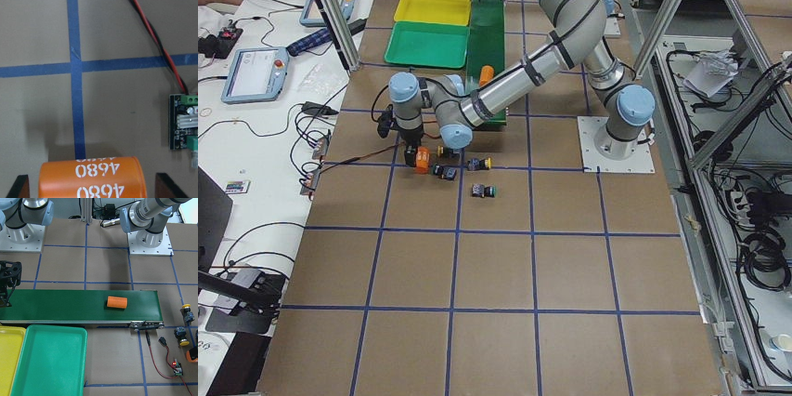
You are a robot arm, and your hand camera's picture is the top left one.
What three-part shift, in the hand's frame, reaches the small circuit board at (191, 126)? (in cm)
Right by 8.9 centimeters; up by 3.6 centimeters; forward by 2.4 centimeters

